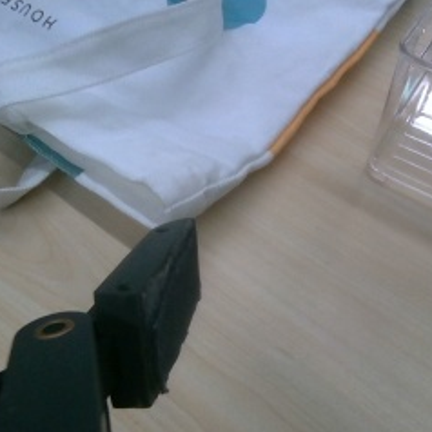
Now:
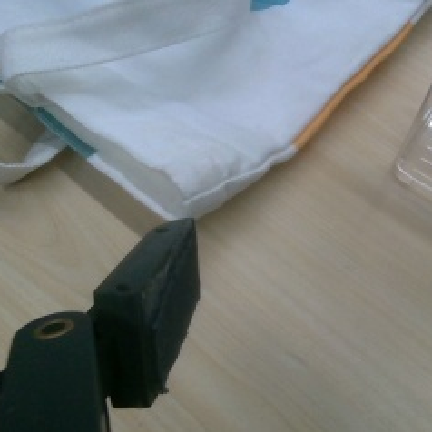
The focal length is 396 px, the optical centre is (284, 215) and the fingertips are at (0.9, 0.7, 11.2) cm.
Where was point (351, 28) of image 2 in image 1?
[317, 38]
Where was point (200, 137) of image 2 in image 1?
[180, 150]
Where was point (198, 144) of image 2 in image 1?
[178, 156]
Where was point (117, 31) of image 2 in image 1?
[96, 58]
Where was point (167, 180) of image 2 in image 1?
[149, 191]
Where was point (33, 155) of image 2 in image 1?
[25, 179]
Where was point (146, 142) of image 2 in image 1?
[128, 158]
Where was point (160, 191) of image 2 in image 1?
[143, 202]
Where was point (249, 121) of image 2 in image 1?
[226, 132]
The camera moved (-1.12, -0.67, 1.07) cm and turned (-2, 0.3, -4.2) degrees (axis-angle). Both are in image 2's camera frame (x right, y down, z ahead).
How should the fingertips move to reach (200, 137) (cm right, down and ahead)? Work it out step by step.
In image 1: (180, 150)
Lens distortion: small
Without the rotation = (180, 150) rotated by (2, -0.3, 4.2) degrees = (183, 128)
Parallax in x = 183 - 200 = -17 px
Pixels from centre = 183 - 284 = -101 px
Depth = (focal length × move right - pixels from centre × move ahead) / parallax = (396 × (-1.12) - (-101) × 1.07) / (-17) = (-443.52 - (-108.07)) / (-17) = -335.45 / (-17) = 19.7 cm
Right of the camera = (x - centre x) × depth / focal length = (200 - 284) × 19.7 / 396 = -4.2 cm
Down from the camera = (y - centre y) × depth / focal length = (137 - 215) × 19.7 / 396 = -3.9 cm
From the fingertips = (right, down, depth) - fingertips = (-4.2, -3.9, 19.7) - (0.9, 0.7, 11.2) = (-5.1, -4.6, 8.5) cm
Between the fingers? no
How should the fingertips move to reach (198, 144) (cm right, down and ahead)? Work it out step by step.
In image 1: (178, 156)
Lens distortion: small
Without the rotation = (178, 156) rotated by (2, -0.3, 4.2) degrees = (180, 134)
Parallax in x = 180 - 198 = -18 px
Pixels from centre = 180 - 284 = -104 px
Depth = (focal length × move right - pixels from centre × move ahead) / parallax = (396 × (-1.12) - (-104) × 1.07) / (-18) = (-443.52 - (-111.28)) / (-18) = -332.24 / (-18) = 18.5 cm
Right of the camera = (x - centre x) × depth / focal length = (198 - 284) × 18.5 / 396 = -4.0 cm
Down from the camera = (y - centre y) × depth / focal length = (144 - 215) × 18.5 / 396 = -3.3 cm
From the fingertips = (right, down, depth) - fingertips = (-4.0, -3.3, 18.5) - (0.9, 0.7, 11.2) = (-4.9, -4.0, 7.3) cm
Between the fingers? no
